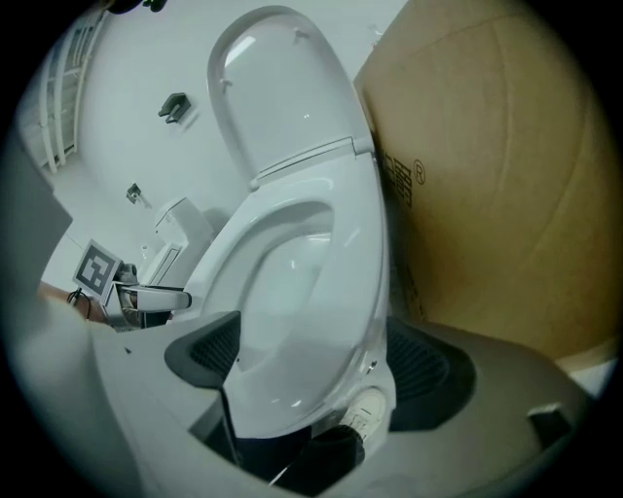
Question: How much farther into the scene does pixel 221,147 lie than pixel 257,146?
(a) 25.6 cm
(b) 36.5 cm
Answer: (a) 25.6 cm

